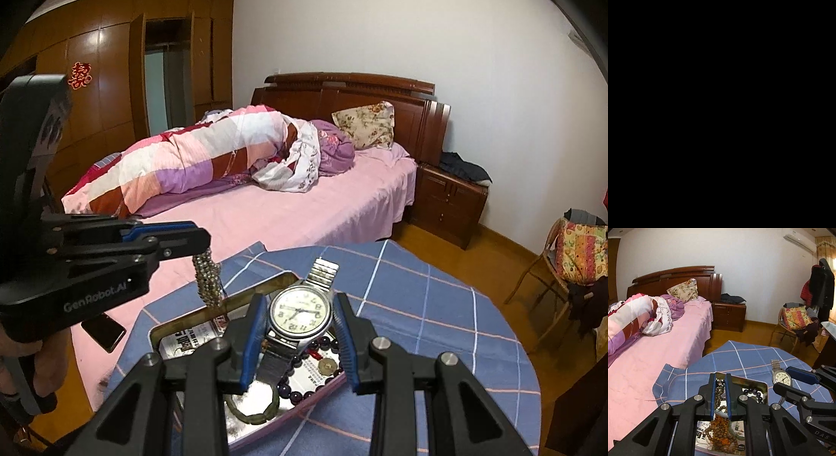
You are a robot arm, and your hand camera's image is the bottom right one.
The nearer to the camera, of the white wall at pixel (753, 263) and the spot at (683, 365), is the spot at (683, 365).
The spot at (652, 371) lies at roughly 0.450 metres from the camera.
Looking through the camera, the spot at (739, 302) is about 1.636 metres away.
